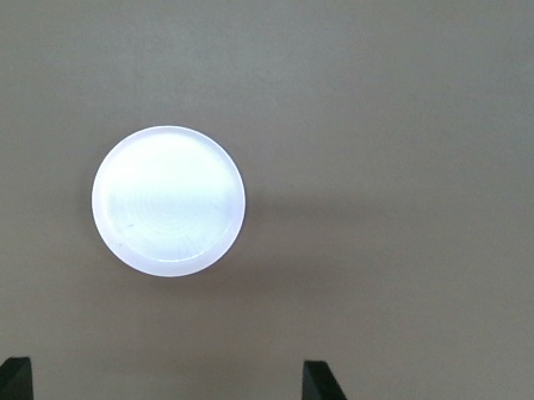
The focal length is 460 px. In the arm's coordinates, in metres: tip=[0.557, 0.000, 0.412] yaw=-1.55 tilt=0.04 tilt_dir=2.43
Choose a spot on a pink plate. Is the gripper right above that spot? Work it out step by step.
Pink plate: pixel (168, 200)
Where the gripper would land: (199, 203)
Error right in the picture ≈ -0.039 m
Error up in the picture ≈ 0.005 m
Picture right, in the arm's axes = (cos(yaw), sin(yaw)) = (cos(-1.55), sin(-1.55)) = (0.021, -1.000)
Picture up, in the arm's axes = (-sin(yaw), cos(yaw)) = (1.000, 0.021)
Move = error right * picture right + error up * picture up = -0.039 * (0.021, -1.000) + 0.005 * (1.000, 0.021) = (0.004, 0.039) m
Target = tip + move = (0.557, 0.000) + (0.004, 0.039) = (0.561, 0.039) m
Distance to move = sqrt(0.004^2 + 0.039^2) = 0.039 m
Lined up (within 0.02 m)? 0.039 >= 0.02, so no
